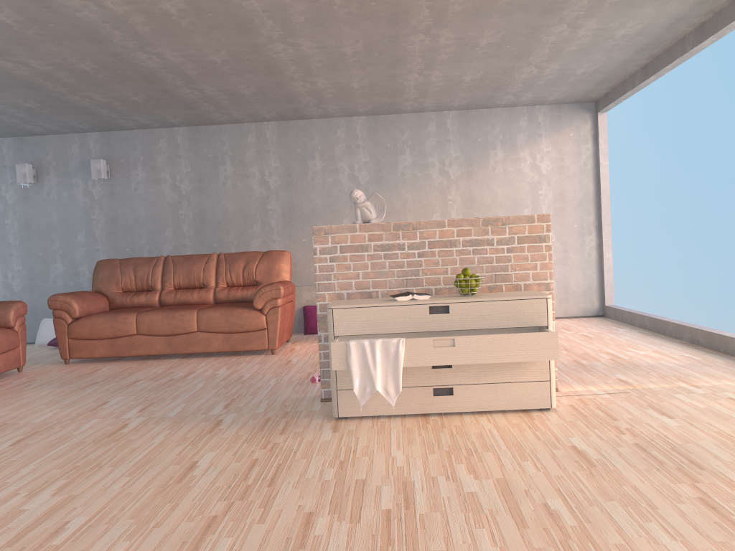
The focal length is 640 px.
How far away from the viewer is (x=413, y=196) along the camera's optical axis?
7404 millimetres

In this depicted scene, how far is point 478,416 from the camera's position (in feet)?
10.9

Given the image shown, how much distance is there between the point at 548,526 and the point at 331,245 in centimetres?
220

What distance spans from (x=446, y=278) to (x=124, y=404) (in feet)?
7.14

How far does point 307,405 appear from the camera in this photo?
3.75m

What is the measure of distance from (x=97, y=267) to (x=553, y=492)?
5630 mm

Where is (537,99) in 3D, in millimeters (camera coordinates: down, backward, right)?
(-1937, -6997, 1866)

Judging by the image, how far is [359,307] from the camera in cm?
336

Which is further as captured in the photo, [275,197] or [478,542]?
[275,197]

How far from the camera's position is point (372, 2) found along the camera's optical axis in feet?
13.3

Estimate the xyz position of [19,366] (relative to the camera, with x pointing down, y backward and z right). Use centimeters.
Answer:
(78, -549, -300)

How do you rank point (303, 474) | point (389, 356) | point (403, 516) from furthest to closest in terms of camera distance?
1. point (389, 356)
2. point (303, 474)
3. point (403, 516)

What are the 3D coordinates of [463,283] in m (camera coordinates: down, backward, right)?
(0.04, -3.50, 0.53)

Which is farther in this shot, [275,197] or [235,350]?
[275,197]

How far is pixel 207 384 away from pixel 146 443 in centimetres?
143

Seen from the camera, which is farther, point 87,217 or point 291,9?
point 87,217

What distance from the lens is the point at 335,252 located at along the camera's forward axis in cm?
380

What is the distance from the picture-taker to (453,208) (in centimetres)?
739

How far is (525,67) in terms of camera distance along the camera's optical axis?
5.70 metres

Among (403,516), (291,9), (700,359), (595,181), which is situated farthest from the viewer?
(595,181)

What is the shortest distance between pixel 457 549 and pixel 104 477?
1582 mm

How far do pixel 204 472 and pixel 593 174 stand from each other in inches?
238

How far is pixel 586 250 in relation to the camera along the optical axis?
7.36 m
